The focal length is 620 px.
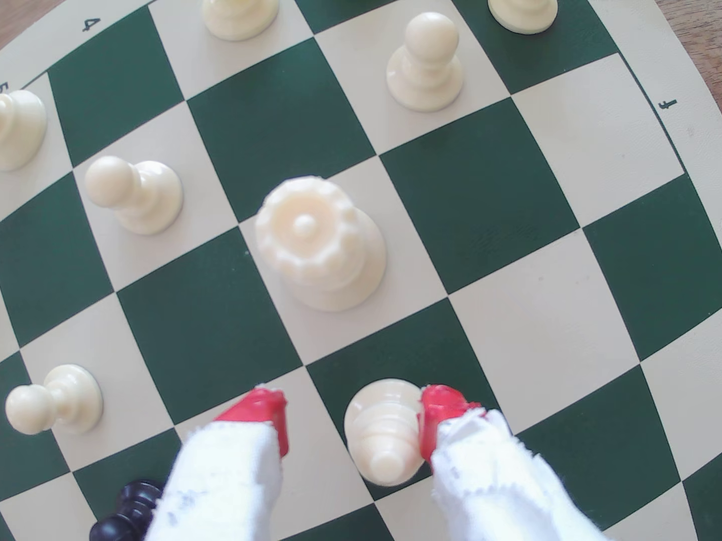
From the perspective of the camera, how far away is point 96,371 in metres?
0.144

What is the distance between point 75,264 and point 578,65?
0.464 ft

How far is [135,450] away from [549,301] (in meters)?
0.109

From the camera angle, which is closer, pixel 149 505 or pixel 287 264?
pixel 287 264

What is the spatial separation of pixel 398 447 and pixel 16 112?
131mm

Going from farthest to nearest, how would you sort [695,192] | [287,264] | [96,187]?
[695,192]
[96,187]
[287,264]

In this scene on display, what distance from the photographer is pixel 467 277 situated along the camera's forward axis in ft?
0.465

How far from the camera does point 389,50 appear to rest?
147 mm

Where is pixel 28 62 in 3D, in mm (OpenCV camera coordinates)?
(-102, -65, 153)

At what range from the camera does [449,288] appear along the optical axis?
142 millimetres

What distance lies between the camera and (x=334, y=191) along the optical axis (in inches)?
3.73

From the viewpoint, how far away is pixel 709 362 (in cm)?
13.7

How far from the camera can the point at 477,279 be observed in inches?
5.57

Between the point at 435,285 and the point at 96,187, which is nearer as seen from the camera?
the point at 96,187

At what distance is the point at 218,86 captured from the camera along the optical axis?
0.487 feet

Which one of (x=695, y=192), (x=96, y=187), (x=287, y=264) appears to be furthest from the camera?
(x=695, y=192)

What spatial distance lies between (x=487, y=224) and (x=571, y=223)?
0.069 ft

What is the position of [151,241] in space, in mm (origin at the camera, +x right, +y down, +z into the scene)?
(-52, -7, 146)

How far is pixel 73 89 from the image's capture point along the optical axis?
0.151m

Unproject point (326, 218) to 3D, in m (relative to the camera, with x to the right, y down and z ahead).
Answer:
(-0.005, -0.008, 0.094)

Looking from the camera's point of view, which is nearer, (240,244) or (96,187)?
(96,187)

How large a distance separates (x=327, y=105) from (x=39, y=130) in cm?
8.2

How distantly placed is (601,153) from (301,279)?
0.090 meters
